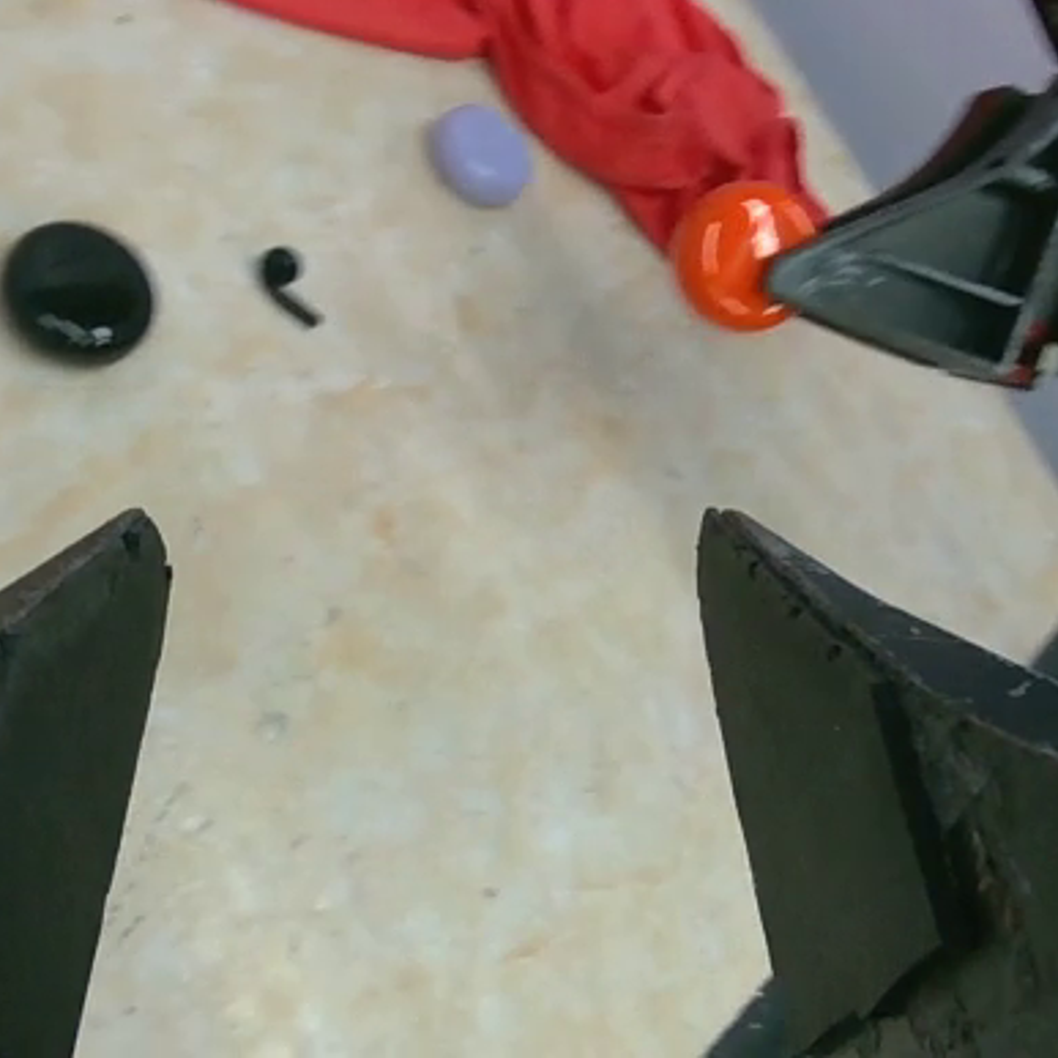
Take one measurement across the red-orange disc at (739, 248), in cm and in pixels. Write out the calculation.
Physical size ≈ 4.6 cm
Opposite edges: (716, 321), (761, 184)
Apparent size = √((761 - 716)² + (321 - 184)²) = 144 px
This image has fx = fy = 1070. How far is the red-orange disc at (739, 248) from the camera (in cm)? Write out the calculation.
Distance = focal length × physical size / apparent size = 1070 × 4.6 / 144 = 34.2 cm
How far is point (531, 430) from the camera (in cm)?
44.2
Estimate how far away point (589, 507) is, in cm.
44.1
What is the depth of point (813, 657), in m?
0.10
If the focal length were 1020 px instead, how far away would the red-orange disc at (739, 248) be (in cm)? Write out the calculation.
Distance = focal length × physical size / apparent size = 1020 × 4.6 / 144 = 32.6 cm
